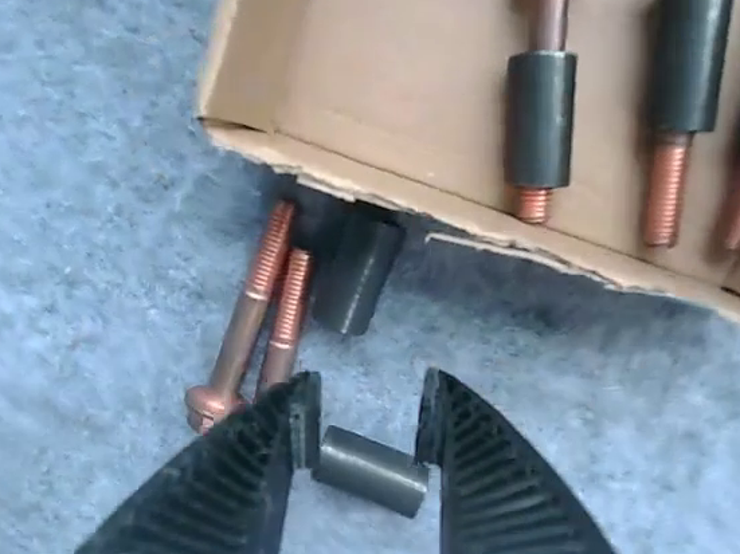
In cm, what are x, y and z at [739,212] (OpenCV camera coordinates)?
(9.8, -1.7, 16.1)

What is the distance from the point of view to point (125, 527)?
0.081m

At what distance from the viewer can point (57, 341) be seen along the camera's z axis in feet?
0.650

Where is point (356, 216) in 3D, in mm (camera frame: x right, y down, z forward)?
(-4, -17, 171)

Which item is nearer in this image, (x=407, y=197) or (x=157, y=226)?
(x=407, y=197)

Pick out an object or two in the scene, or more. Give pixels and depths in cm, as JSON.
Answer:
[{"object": "cardboard box", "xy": [387, 54], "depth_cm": 17.1}, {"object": "loose sleeve", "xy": [370, 471], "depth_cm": 18.2}]

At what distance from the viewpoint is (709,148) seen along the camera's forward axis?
0.168 m

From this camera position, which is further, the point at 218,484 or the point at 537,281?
the point at 537,281

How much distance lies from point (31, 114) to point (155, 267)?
2.33 inches

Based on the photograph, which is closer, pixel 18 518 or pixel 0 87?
pixel 0 87

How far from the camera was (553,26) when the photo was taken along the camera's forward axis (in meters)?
0.158

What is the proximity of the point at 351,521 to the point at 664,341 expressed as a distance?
0.113m

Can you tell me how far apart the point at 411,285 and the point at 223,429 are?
92mm

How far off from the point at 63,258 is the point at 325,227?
0.085 meters

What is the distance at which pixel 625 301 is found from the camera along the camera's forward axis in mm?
179

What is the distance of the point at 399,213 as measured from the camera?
181 mm

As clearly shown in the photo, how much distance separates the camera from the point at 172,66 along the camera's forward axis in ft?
0.589

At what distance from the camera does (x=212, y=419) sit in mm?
181
